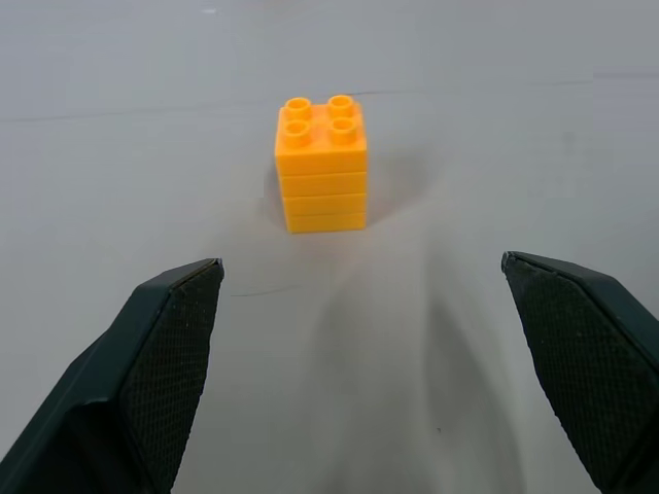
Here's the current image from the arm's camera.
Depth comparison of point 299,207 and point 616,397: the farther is point 299,207.
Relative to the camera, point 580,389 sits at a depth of 7.1 centimetres.
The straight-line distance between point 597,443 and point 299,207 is 10.8 centimetres.
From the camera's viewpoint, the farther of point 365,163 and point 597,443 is point 365,163.
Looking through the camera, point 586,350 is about 6.9 centimetres away.
